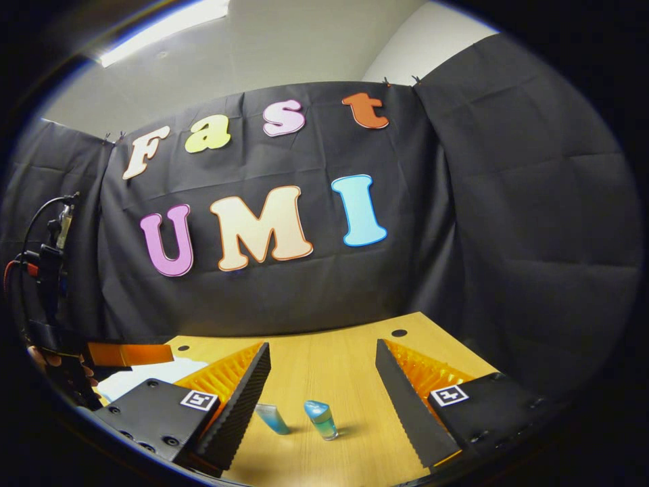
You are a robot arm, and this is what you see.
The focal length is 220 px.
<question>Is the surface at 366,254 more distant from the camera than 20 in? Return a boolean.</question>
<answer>True</answer>
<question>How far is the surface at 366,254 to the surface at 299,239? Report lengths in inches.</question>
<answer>Roughly 10.1 in.</answer>
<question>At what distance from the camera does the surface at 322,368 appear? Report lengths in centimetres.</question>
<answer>Around 52.7 cm.</answer>
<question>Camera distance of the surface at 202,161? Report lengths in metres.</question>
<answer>0.803 m from the camera.</answer>
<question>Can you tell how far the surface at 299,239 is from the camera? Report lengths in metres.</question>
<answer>I'd estimate 0.793 m.</answer>
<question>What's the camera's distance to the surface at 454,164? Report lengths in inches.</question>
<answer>Maybe 31.5 in.</answer>
